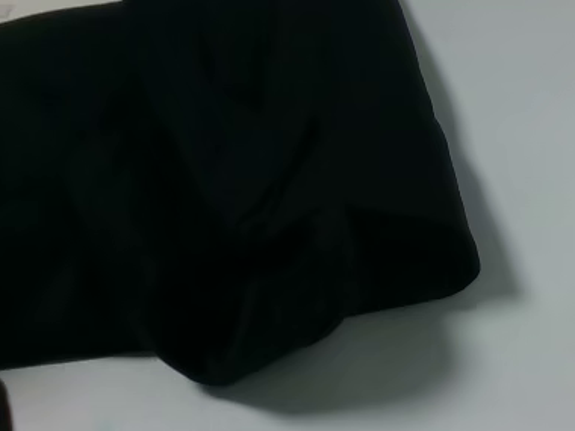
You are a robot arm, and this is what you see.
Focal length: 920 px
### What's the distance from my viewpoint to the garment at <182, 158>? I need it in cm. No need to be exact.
47 cm

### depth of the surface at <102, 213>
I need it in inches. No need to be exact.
18 in

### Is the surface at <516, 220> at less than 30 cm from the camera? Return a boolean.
False

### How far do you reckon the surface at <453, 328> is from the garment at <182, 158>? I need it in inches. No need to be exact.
6 in

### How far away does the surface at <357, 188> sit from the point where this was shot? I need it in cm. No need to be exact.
43 cm

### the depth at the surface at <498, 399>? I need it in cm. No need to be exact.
40 cm

